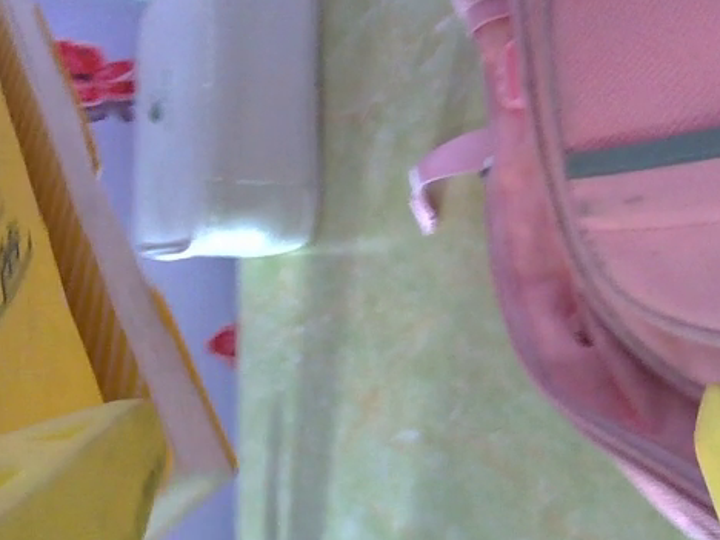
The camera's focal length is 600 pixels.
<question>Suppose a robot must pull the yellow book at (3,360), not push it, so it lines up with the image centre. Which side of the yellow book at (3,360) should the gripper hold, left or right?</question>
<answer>right</answer>
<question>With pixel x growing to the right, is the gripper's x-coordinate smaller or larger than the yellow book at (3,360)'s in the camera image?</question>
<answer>larger</answer>
